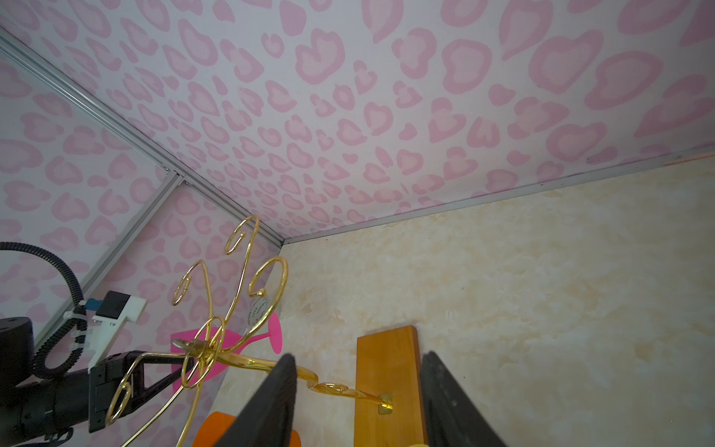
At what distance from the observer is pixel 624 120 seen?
35.8 cm

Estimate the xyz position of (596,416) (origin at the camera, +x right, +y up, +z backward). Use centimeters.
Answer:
(26.6, -19.7, -27.5)

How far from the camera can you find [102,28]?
485mm

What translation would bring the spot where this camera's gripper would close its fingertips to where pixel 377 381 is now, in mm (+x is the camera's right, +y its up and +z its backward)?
(39, -198, -329)

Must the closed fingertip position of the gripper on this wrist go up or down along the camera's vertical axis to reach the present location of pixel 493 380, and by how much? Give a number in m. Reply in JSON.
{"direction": "down", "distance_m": 0.152}

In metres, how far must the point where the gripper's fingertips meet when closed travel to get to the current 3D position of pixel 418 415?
0.349

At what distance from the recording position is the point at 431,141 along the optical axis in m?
0.475

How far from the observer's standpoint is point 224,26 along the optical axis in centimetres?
42.2

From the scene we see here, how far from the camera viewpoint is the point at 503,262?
1.383ft

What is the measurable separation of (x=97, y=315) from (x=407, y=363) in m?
0.439

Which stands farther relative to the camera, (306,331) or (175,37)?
(306,331)

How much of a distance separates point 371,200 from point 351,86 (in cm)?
28.0

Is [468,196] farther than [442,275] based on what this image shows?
Yes

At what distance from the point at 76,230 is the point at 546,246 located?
3.276 feet

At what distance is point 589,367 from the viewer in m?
0.297

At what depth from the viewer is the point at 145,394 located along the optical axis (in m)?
0.328

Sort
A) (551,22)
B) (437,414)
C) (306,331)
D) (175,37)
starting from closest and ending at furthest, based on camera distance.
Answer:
(437,414), (551,22), (175,37), (306,331)

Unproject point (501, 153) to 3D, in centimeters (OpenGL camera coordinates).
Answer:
(26.5, 12.1, -45.2)

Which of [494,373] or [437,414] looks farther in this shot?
[494,373]

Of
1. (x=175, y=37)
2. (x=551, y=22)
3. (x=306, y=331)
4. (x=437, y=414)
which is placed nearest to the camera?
(x=437, y=414)

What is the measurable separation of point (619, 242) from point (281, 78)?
58.5 centimetres

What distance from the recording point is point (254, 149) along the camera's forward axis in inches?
24.98

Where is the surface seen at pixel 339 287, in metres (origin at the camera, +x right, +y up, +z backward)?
(-0.041, -0.148, -0.635)

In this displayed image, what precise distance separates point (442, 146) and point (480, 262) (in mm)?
212

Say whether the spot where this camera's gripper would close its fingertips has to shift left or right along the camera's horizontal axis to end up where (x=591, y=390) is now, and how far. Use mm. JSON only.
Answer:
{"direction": "right", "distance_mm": 273}

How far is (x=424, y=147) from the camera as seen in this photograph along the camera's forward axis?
491 millimetres

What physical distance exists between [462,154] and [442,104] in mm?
105
